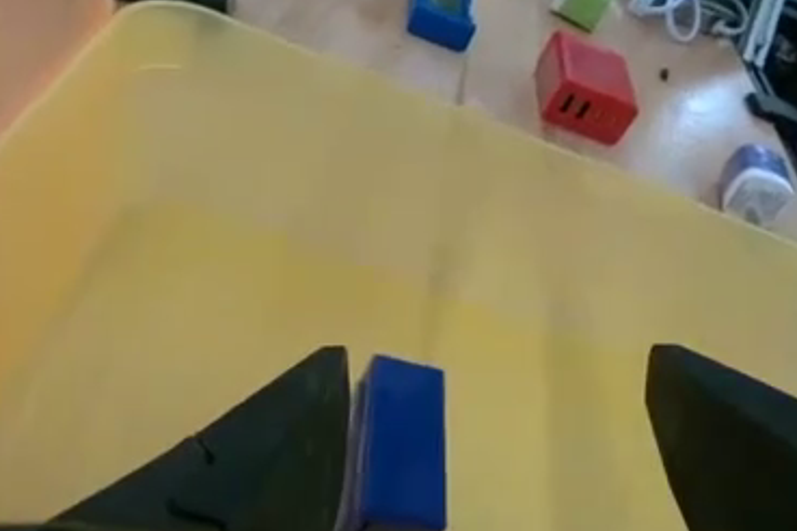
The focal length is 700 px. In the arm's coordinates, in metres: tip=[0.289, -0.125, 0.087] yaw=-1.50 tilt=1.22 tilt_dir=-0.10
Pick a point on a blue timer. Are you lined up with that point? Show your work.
Blue timer: pixel (396, 450)
Spot straight below the gripper: (425, 454)
Gap right in the picture ≈ -0.005 m
Gap up in the picture ≈ -0.001 m
Picture right, in the arm's axes = (cos(yaw), sin(yaw)) = (cos(-1.50), sin(-1.50)) = (0.071, -0.997)
Picture up, in the arm's axes = (-sin(yaw), cos(yaw)) = (0.997, 0.071)
Move = gap right × picture right + gap up × picture up = -0.005 × (0.071, -0.997) + (-0.001) × (0.997, 0.071) = (-0.001, 0.005) m
Goal = tip + move = (0.289, -0.125) + (-0.001, 0.005) = (0.288, -0.120) m
Distance to move = √((-0.001)² + 0.005²) = 0.005 m
Lined up (within 0.02 m)? 0.005 < 0.02, so yes
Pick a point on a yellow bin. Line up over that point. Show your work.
Yellow bin: pixel (601, 318)
Spot straight below the gripper: (425, 454)
Gap right in the picture ≈ 0.091 m
Gap up in the picture ≈ 0.104 m
Picture right, in the arm's axes = (cos(yaw), sin(yaw)) = (cos(-1.50), sin(-1.50)) = (0.071, -0.997)
Picture up, in the arm's axes = (-sin(yaw), cos(yaw)) = (0.997, 0.071)
Move = gap right × picture right + gap up × picture up = 0.091 × (0.071, -0.997) + 0.104 × (0.997, 0.071) = (0.110, -0.083) m
Goal = tip + move = (0.289, -0.125) + (0.110, -0.083) = (0.399, -0.208) m
Distance to move = √(0.110² + (-0.083)²) = 0.138 m
Lined up before moving (within 0.02 m)? 0.138 ≥ 0.02, so no
